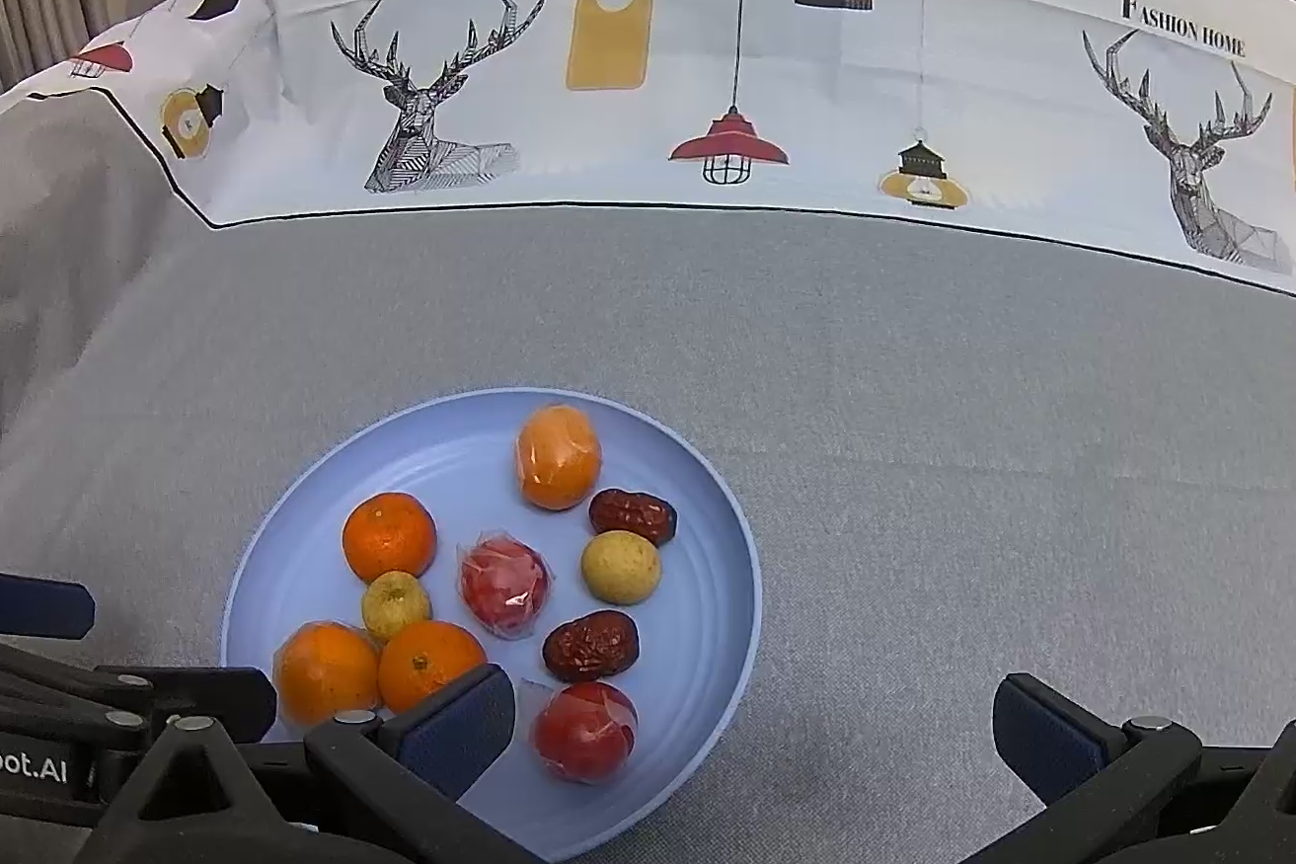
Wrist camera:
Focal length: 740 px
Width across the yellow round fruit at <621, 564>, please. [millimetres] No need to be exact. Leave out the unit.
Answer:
28
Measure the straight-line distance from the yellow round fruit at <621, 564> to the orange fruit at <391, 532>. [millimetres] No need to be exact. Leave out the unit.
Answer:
87
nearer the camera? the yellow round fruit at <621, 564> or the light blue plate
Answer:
yellow round fruit
